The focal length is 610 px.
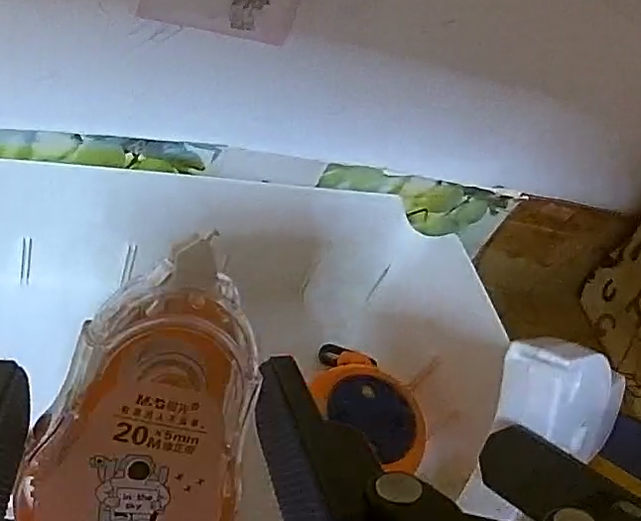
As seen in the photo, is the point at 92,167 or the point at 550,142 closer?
the point at 92,167

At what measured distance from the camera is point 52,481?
0.104 meters

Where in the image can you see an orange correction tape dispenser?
(136, 451)

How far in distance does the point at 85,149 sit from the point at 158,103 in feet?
0.141

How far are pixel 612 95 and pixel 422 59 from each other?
0.524ft

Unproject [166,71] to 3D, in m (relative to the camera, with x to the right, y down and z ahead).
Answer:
(-0.067, -0.085, 0.259)

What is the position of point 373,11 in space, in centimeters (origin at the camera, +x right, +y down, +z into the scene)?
(3.0, -11.4, 27.0)

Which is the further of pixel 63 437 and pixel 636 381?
pixel 636 381

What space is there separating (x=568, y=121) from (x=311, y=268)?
0.636ft

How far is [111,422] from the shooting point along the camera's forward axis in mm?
108

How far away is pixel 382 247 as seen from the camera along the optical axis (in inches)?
15.32

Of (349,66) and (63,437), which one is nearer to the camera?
(63,437)

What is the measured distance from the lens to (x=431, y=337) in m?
0.366

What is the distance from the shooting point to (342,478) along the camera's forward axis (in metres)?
0.090

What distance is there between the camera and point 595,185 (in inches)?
16.86

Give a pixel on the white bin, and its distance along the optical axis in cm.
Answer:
(453, 272), 35.6 cm

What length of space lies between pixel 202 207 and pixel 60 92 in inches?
3.93

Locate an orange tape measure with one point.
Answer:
(369, 421)

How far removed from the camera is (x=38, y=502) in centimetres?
10.3

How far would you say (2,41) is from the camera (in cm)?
22.0
